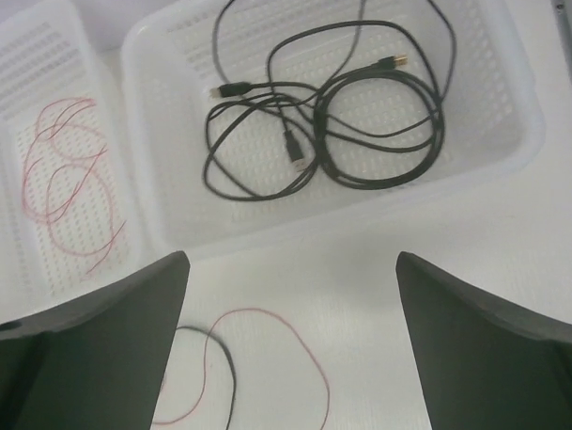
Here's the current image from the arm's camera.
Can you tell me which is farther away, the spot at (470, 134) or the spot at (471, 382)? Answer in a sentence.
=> In this photo, of the spot at (470, 134) and the spot at (471, 382), the more distant one is the spot at (470, 134).
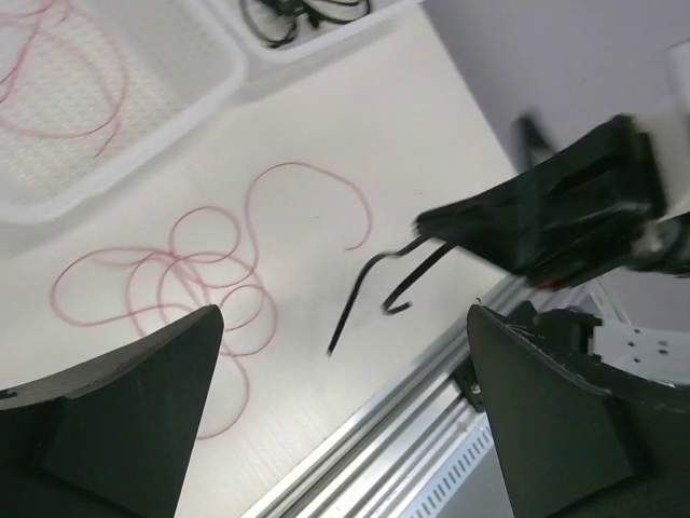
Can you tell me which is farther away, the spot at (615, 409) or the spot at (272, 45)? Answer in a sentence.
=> In this photo, of the spot at (615, 409) and the spot at (272, 45), the more distant one is the spot at (272, 45).
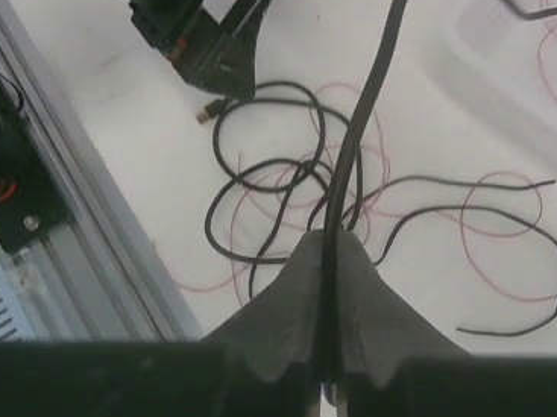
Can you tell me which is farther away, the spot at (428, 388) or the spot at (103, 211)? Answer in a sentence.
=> In this photo, of the spot at (428, 388) and the spot at (103, 211), the more distant one is the spot at (103, 211).
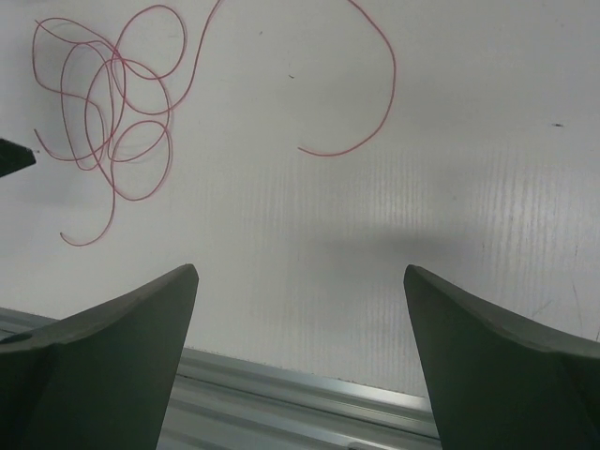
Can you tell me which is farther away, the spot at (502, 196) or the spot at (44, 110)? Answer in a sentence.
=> In this photo, of the spot at (502, 196) and the spot at (44, 110), the more distant one is the spot at (44, 110).
